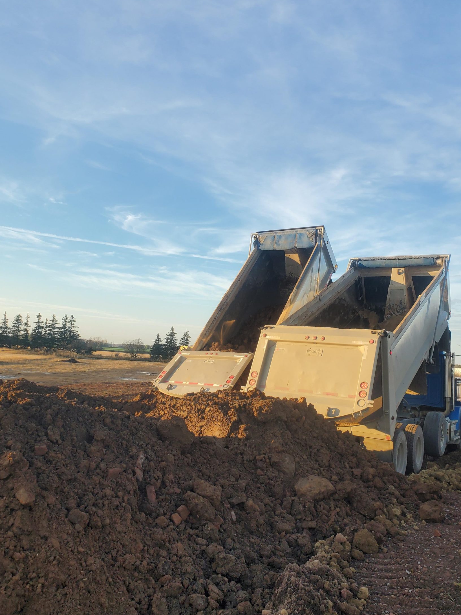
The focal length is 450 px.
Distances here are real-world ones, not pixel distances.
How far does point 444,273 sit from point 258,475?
575 cm

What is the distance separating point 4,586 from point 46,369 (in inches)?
729

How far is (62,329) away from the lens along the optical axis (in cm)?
3739

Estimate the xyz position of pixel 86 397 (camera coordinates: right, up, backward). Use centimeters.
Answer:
(-173, -110, -555)

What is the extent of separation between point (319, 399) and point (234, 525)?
7.54 feet

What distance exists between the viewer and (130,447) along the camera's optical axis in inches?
151

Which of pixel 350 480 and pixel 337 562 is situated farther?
pixel 350 480

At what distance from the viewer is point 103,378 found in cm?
1803

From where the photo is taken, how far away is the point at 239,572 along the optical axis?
3.07 m

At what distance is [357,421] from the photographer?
5.38m

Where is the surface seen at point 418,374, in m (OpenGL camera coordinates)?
(3.52, -1.27, -8.39)

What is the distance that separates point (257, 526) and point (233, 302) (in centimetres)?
469

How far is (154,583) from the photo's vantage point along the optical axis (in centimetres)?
273

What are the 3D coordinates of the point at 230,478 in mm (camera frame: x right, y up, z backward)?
(5, -1556, -4126)

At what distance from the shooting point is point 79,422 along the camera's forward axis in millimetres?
3901

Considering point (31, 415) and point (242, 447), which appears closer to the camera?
point (31, 415)

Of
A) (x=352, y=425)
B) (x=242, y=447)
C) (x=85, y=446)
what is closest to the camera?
(x=85, y=446)

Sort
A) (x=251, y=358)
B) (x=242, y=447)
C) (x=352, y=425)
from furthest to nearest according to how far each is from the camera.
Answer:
(x=251, y=358)
(x=352, y=425)
(x=242, y=447)

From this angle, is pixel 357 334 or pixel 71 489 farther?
pixel 357 334

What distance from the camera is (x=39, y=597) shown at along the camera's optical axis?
2.29 meters

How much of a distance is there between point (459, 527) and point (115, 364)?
23.3 metres

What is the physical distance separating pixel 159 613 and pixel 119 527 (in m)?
0.58

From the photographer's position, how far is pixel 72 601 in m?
2.36
